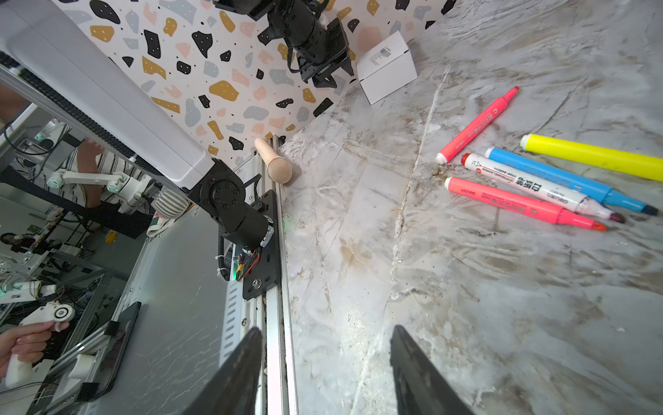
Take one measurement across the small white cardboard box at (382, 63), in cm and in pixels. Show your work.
Actual span ≈ 9.3 cm
Edges: (373, 47), (397, 89)
Span in pixels = √((397 − 373)² + (89 − 47)²) = 48 px
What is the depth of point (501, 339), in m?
0.180
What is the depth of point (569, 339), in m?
0.161
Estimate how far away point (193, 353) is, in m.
0.361
